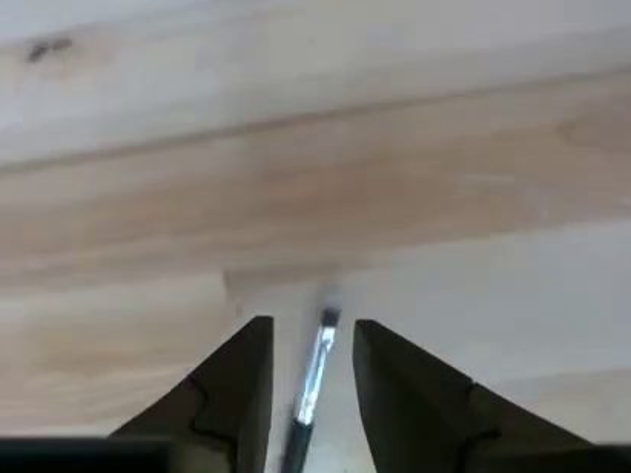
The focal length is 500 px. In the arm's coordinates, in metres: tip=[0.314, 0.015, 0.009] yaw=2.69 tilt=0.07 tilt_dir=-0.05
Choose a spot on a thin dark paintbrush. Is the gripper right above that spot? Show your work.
Thin dark paintbrush: pixel (315, 364)
Spot straight below the gripper: (315, 289)
Error right in the image ~ 0.002 m
Error up in the image ~ -0.024 m
Image right, in the arm's axes = (cos(yaw), sin(yaw)) = (cos(2.69), sin(2.69)) = (-0.900, 0.436)
Image up, in the arm's axes = (-sin(yaw), cos(yaw)) = (-0.436, -0.900)
Move = error right * image right + error up * image up = 0.002 * (-0.900, 0.436) + (-0.024) * (-0.436, -0.900) = (0.009, 0.022) m
Goal = tip + move = (0.314, 0.015) + (0.009, 0.022) = (0.323, 0.037) m
Distance to move = sqrt(0.009**2 + 0.022**2) = 0.024 m
Lined up (within 0.02 m)? 0.024 >= 0.02, so no
